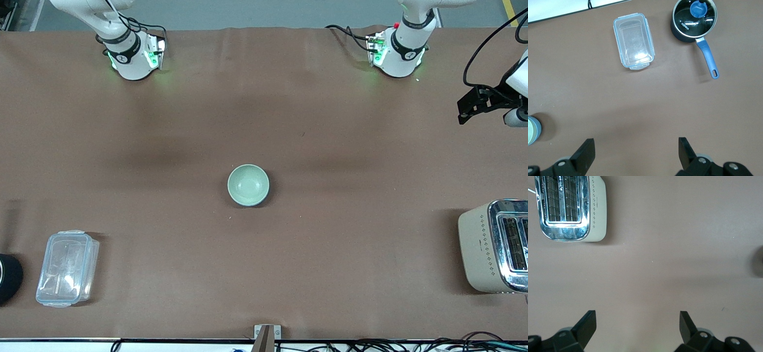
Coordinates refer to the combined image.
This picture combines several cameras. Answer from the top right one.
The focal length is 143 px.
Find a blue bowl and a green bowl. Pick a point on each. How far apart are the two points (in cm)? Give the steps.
Blue bowl: pixel (539, 129), depth ≈ 62.8 cm
Green bowl: pixel (530, 131), depth ≈ 58.8 cm
Offset in the image plane ≈ 0.8 cm
Depth offset = 62.8 - 58.8 = 4.0 cm
Straight-line distance = √(offset in the image plane² + depth offset²) = √(0.8² + 4.0²) = 4.1 cm
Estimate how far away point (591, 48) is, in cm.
64.0
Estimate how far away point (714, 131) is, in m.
0.635
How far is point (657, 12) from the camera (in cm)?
62.6
